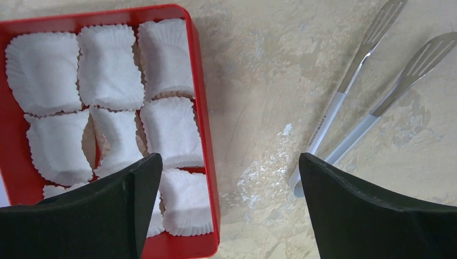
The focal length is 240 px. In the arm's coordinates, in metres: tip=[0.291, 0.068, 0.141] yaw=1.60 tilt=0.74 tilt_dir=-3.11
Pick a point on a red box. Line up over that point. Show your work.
Red box: pixel (24, 182)
Where the gripper would land: (231, 129)
Offset right in the picture ≈ -0.220 m
Offset up in the picture ≈ -0.052 m
Picture right, in the arm's axes = (cos(yaw), sin(yaw)) = (cos(1.60), sin(1.60)) = (-0.029, 1.000)
Picture up, in the arm's axes = (-sin(yaw), cos(yaw)) = (-1.000, -0.029)
Move = offset right × picture right + offset up × picture up = -0.220 × (-0.029, 1.000) + (-0.052) × (-1.000, -0.029) = (0.058, -0.218) m
Goal = tip + move = (0.291, 0.068) + (0.058, -0.218) = (0.349, -0.150) m
Length of the move = √(0.058² + (-0.218)²) = 0.226 m
Already lined up (within 0.02 m)? 0.226 ≥ 0.02, so no
